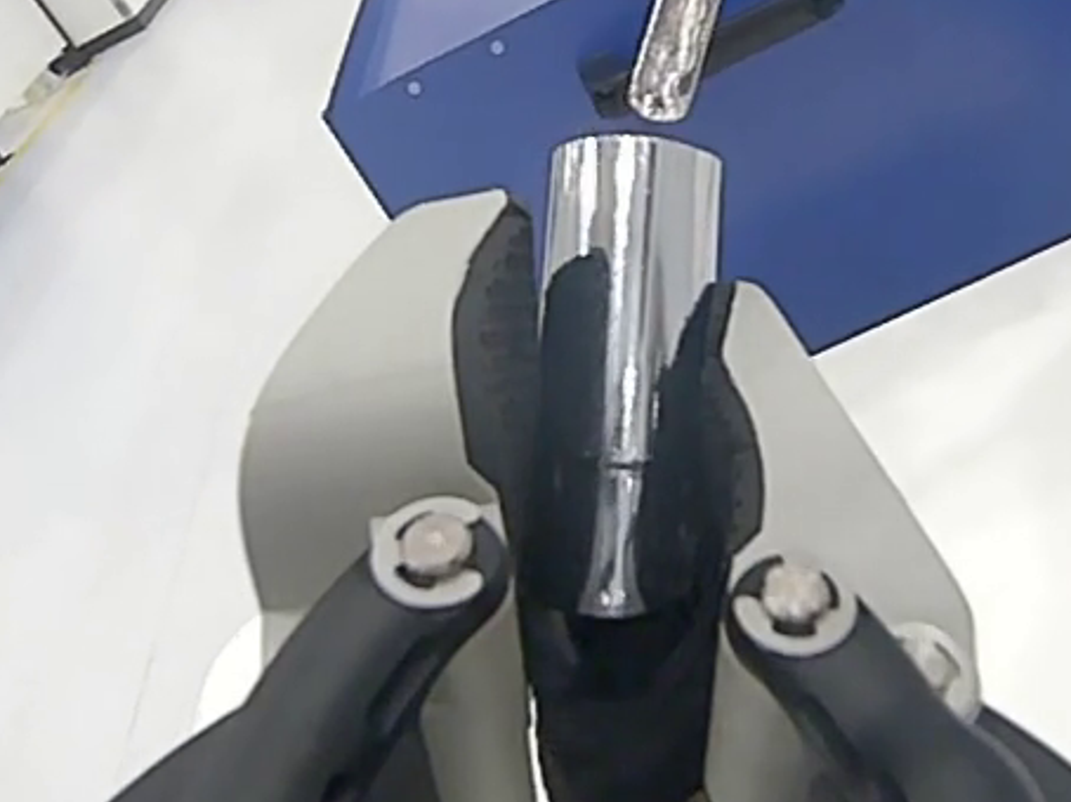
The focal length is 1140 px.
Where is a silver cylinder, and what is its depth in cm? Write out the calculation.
Pixel: (631, 204)
Opposite edges: (616, 617), (636, 136)
Size in the image = sqrt((636 - 616)^2 + (617 - 136)^2) = 481 px
True size ≈ 4.9 cm
Distance from the camera = focal length * true size / size in the image = 1140 * 4.9 / 481 = 11.6 cm
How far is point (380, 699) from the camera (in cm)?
7.7
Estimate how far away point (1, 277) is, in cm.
374.6
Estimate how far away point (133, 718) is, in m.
1.62
